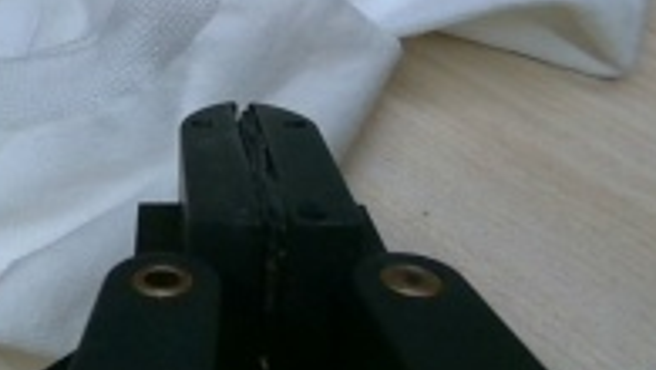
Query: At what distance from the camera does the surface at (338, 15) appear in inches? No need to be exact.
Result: That's 6 in.
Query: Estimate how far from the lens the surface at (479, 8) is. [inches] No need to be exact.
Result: That's 6 in.
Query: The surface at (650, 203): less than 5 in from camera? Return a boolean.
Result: False
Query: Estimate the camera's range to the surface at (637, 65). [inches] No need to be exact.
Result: Approximately 7 in.
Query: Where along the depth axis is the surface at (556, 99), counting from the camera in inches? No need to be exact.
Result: The surface at (556, 99) sits about 6 in away.
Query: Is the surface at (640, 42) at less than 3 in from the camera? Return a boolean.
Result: False
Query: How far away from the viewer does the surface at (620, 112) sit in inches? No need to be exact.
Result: Maybe 6 in.
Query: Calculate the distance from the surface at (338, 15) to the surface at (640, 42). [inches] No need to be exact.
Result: Roughly 3 in.
